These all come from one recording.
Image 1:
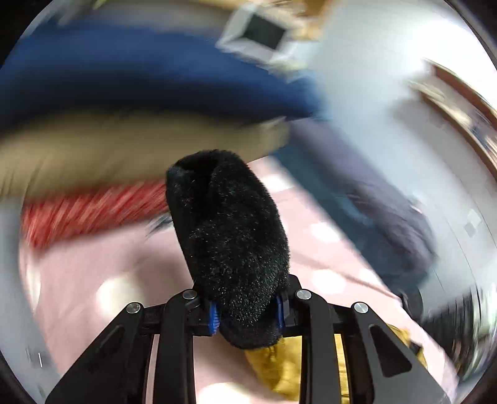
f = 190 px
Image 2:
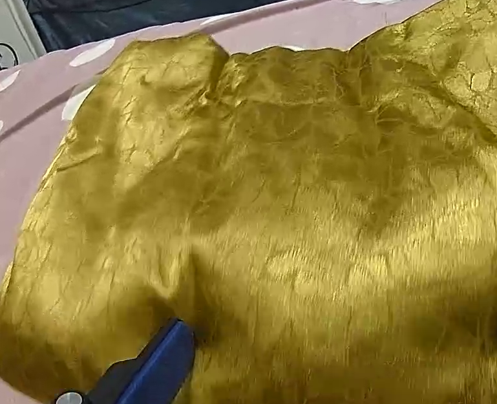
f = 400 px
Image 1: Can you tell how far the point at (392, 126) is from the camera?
1.153 meters

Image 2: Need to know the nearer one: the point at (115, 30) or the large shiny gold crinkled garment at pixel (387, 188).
the large shiny gold crinkled garment at pixel (387, 188)

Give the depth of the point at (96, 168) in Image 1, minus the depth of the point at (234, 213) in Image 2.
0.058 meters

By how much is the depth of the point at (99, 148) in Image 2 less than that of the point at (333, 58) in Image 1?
1.279 meters

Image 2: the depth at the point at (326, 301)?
0.106 meters

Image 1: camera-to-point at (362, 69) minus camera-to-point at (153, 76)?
1.094 meters

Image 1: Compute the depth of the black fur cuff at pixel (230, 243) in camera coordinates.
0.082 meters

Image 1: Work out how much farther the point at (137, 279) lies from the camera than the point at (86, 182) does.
0.056 meters

